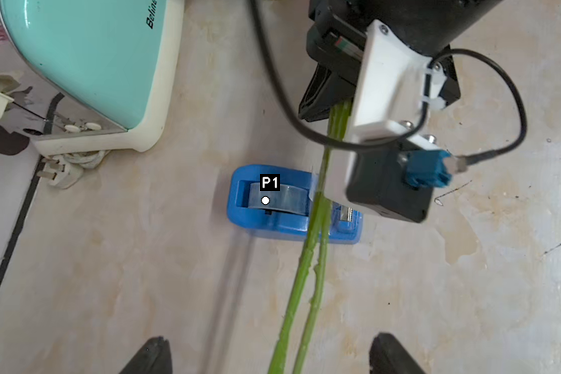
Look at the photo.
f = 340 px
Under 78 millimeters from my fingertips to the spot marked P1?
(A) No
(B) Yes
(A) No
